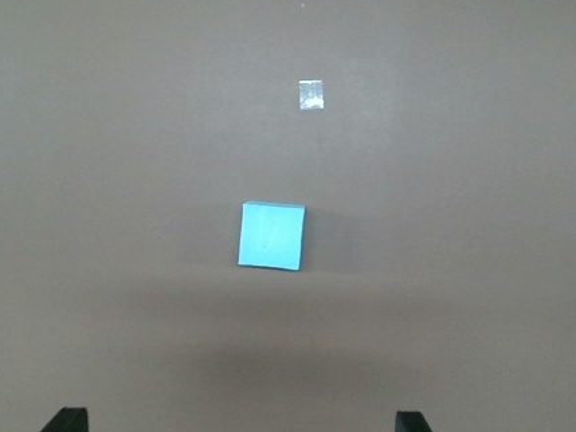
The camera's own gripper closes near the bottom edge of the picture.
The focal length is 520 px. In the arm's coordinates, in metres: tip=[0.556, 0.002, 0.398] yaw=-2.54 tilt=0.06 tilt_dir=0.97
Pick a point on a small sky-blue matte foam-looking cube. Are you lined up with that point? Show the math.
Small sky-blue matte foam-looking cube: pixel (270, 232)
Going straight down, the gripper lands at: (288, 247)
Gap right in the image: about -0.017 m
Gap up in the image: about 0.015 m
Image right, in the arm's axes = (cos(yaw), sin(yaw)) = (cos(-2.54), sin(-2.54)) = (-0.824, -0.566)
Image up, in the arm's axes = (-sin(yaw), cos(yaw)) = (0.566, -0.824)
Move = gap right * image right + gap up * image up = -0.017 * (-0.824, -0.566) + 0.015 * (0.566, -0.824) = (0.022, -0.003) m
New position = tip + move = (0.556, 0.002) + (0.022, -0.003) = (0.578, -0.001) m
Distance to move = sqrt(0.022^2 + (-0.003)^2) = 0.022 m
Lined up (within 0.02 m)? 0.022 >= 0.02, so no
